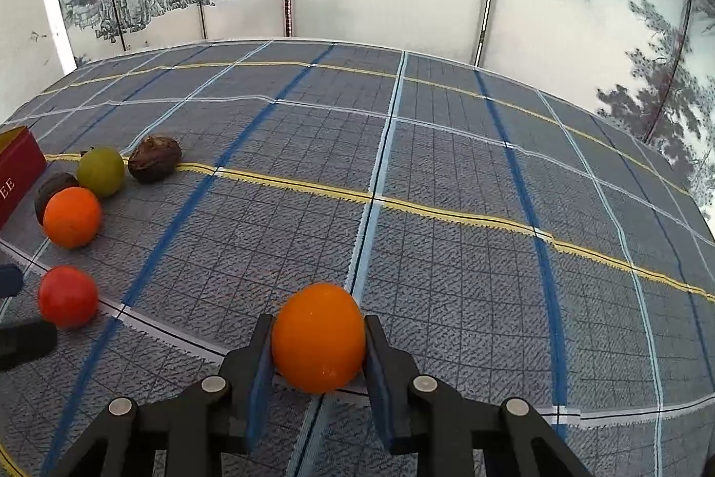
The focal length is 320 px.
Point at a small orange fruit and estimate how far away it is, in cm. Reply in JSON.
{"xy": [319, 338], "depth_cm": 9.7}
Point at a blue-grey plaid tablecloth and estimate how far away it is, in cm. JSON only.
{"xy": [449, 213], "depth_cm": 17.2}
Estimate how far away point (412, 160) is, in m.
0.205
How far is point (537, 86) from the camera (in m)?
0.553
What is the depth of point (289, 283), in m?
0.144
